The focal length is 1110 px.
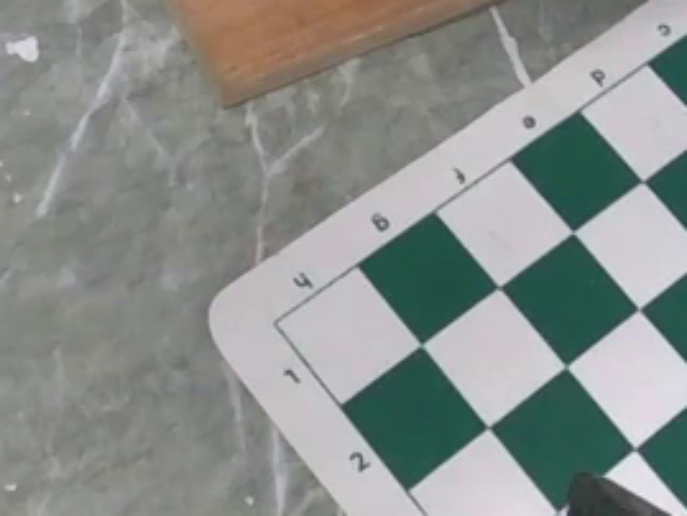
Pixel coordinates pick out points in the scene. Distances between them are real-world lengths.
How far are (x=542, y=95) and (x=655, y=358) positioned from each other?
0.111 metres

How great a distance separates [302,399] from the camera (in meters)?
0.376

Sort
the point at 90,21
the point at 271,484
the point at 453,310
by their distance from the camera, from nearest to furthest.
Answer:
the point at 271,484 < the point at 453,310 < the point at 90,21

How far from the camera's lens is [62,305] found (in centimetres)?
37.9

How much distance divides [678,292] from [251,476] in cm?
17.1

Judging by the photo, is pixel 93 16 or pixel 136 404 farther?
pixel 93 16

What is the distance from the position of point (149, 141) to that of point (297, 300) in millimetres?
82

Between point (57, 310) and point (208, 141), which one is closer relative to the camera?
point (57, 310)

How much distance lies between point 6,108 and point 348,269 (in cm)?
13.9

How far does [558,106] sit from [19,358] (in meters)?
0.223

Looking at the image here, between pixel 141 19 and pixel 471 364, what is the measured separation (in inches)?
7.13

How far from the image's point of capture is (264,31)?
0.420 meters

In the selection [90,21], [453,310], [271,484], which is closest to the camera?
[271,484]

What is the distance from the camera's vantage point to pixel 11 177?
0.396 m

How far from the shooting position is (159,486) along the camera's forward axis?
1.177 ft

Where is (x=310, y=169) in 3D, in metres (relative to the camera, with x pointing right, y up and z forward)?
(-0.013, 0.032, 0.413)

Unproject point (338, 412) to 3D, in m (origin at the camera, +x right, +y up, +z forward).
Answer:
(-0.002, -0.053, 0.376)

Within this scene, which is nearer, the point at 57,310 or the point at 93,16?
the point at 57,310

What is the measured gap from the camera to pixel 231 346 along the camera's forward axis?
0.380m

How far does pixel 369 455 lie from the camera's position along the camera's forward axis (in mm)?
371

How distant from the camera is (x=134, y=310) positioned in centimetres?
38.2

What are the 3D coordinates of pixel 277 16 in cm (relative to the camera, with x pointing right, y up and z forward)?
(-2.6, 9.0, 42.4)

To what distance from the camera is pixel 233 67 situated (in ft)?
1.353
